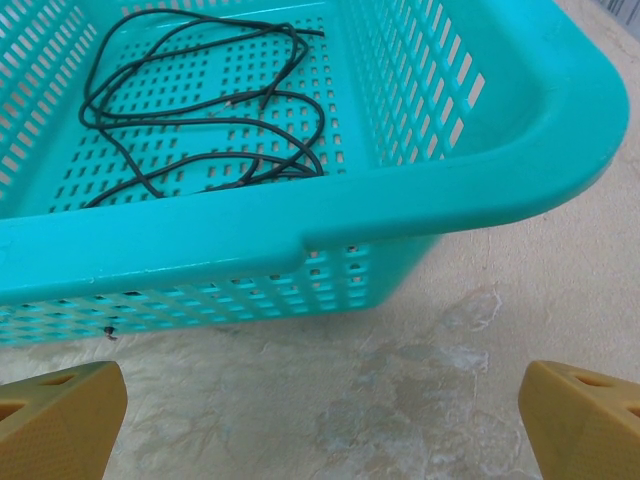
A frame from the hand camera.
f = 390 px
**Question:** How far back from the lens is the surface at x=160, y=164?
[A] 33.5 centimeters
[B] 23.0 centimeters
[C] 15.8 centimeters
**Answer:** B

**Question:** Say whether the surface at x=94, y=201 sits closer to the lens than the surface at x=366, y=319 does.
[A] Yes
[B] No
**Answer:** B

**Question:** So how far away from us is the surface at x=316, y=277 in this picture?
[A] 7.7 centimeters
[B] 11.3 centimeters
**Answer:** B

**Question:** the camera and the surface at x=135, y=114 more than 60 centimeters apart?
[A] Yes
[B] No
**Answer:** B

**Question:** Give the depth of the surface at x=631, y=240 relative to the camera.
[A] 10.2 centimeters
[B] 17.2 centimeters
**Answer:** B

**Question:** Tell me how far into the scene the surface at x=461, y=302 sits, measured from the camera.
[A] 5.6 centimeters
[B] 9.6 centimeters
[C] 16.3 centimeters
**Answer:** C

